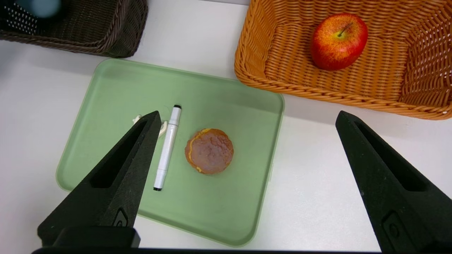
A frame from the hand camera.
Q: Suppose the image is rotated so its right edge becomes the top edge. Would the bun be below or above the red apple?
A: below
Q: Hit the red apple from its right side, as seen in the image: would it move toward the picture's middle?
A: yes
